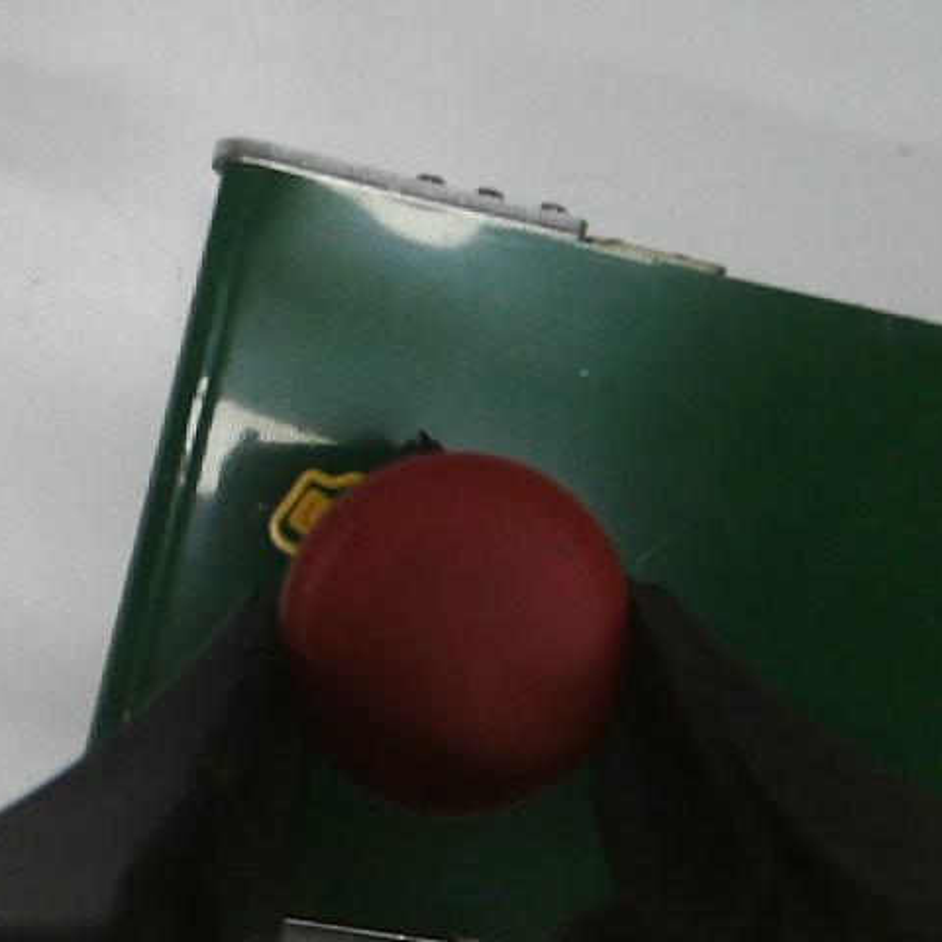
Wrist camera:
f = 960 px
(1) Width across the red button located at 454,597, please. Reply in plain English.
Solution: The width across the red button located at 454,597 works out to 3.9 centimetres.
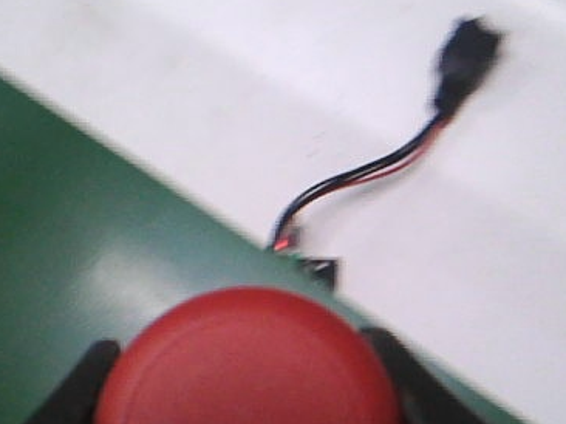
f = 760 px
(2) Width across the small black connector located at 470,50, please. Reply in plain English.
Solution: The width across the small black connector located at 470,50 works out to 1.9 centimetres.
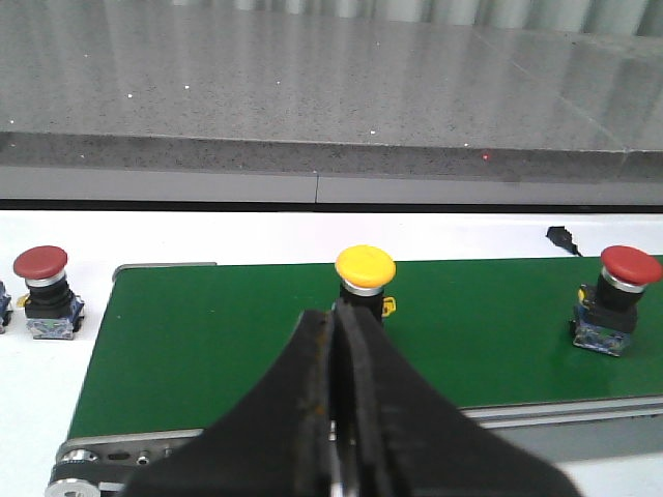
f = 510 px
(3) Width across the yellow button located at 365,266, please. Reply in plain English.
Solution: The width across the yellow button located at 365,266 works out to 3.7 centimetres.
